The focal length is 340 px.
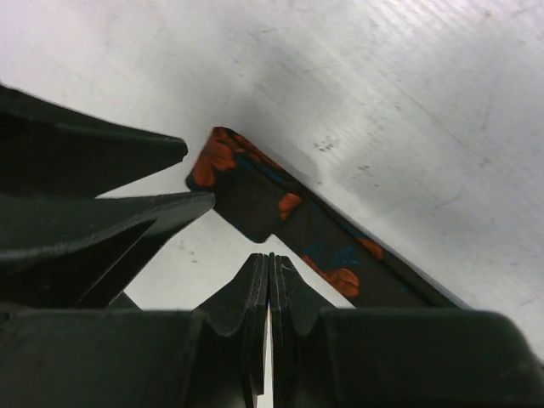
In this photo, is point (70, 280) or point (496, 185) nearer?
point (70, 280)

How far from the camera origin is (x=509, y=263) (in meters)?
0.17

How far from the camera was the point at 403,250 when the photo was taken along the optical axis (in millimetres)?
195

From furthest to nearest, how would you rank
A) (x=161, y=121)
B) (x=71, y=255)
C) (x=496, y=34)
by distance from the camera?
(x=161, y=121) → (x=496, y=34) → (x=71, y=255)

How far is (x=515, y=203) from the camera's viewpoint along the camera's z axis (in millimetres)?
161

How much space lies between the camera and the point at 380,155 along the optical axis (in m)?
0.18

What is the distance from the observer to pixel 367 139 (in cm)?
18.2

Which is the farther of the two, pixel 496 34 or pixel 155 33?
pixel 155 33

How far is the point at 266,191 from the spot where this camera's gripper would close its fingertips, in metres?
0.04

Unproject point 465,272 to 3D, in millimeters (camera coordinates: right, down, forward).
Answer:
(108, 39, 184)

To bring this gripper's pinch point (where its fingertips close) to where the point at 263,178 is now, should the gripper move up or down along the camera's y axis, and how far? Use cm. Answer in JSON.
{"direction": "up", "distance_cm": 3.2}

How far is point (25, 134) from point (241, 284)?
0.305ft

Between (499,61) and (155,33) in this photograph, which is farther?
(155,33)

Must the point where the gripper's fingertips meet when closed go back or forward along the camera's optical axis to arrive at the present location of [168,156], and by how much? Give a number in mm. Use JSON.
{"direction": "forward", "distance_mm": 24}

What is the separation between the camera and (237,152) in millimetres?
185

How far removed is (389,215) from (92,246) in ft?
0.49

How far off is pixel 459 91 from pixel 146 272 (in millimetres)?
289

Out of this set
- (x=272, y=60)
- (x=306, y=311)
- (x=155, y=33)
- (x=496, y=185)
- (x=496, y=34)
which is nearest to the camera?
(x=306, y=311)

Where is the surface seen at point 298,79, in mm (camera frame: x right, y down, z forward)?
(16, -69, 186)

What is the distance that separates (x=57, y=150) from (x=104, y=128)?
0.78 inches

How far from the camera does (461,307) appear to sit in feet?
0.63

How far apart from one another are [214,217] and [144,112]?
93mm

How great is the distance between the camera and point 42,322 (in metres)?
0.03

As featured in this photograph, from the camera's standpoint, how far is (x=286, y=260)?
0.13m

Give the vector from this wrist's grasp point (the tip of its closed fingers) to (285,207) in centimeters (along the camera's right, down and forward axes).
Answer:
(1.1, -1.6, 3.8)

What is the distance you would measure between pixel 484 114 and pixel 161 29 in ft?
0.63

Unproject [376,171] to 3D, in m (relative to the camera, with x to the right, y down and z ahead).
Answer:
(0.059, -0.018, 0.186)
